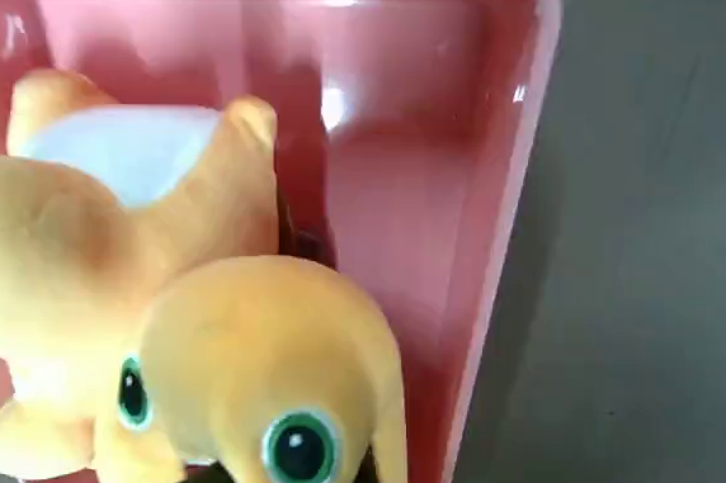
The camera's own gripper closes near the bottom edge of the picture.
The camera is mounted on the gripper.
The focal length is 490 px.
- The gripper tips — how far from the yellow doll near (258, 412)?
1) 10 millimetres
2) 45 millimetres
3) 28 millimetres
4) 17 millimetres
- 2
